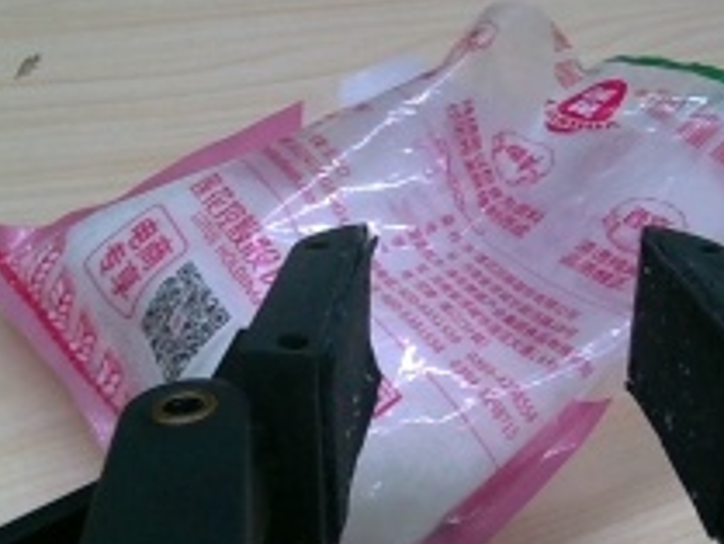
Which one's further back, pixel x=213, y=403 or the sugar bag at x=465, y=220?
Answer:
the sugar bag at x=465, y=220
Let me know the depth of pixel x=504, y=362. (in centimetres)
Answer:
16.1 centimetres
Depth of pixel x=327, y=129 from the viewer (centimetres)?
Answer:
19.5 centimetres
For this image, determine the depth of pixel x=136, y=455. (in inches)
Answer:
2.7 inches
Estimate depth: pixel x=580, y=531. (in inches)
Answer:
7.1 inches
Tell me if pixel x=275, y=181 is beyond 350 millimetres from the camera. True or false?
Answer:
false
